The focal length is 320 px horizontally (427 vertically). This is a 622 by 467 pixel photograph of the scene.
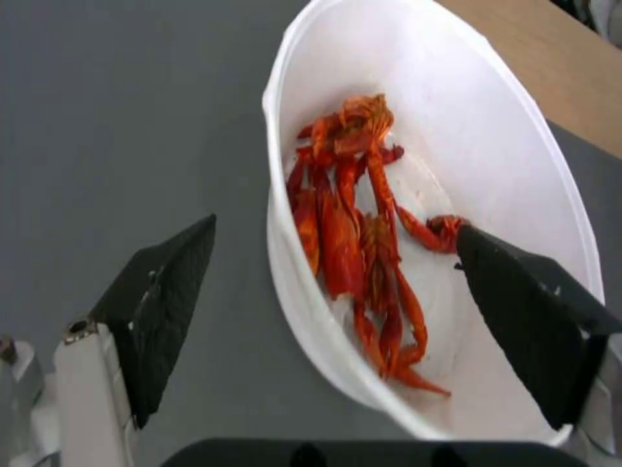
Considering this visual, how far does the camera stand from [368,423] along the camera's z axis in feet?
0.752

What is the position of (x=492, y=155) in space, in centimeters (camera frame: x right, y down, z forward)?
(15.3, -5.0, 26.2)

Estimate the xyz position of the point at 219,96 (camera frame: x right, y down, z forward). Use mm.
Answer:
(-78, -88, 266)

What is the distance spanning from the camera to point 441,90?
260 mm

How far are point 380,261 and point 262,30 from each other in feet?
0.675

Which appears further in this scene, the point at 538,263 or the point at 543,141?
the point at 543,141

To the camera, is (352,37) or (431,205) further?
(431,205)

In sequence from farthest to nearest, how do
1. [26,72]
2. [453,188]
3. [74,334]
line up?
[453,188]
[26,72]
[74,334]

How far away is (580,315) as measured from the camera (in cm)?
7.5

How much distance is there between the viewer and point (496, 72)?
0.802ft

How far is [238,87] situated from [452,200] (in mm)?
207

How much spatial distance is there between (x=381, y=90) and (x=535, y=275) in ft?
0.655

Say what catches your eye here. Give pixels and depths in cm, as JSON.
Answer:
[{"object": "shell scraps", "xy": [352, 221], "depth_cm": 22.6}, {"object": "mat", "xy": [97, 129], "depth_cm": 22.1}, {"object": "bowl", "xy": [453, 129], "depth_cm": 27.0}]

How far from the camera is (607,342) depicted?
0.069 m

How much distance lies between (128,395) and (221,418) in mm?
131

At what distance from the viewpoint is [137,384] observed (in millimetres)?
79

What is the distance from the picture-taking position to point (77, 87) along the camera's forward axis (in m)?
0.225

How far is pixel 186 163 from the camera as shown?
9.37 inches
